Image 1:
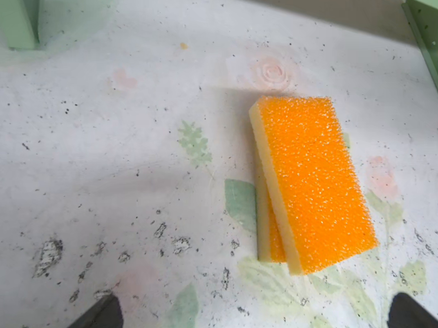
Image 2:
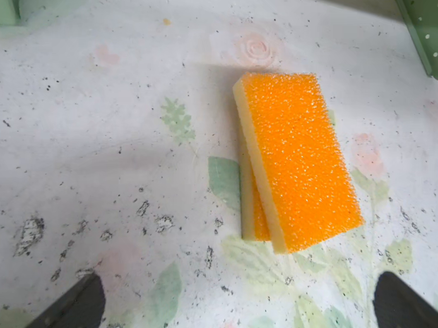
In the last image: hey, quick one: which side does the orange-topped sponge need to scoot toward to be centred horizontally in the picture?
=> left
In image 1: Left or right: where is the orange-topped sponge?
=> right
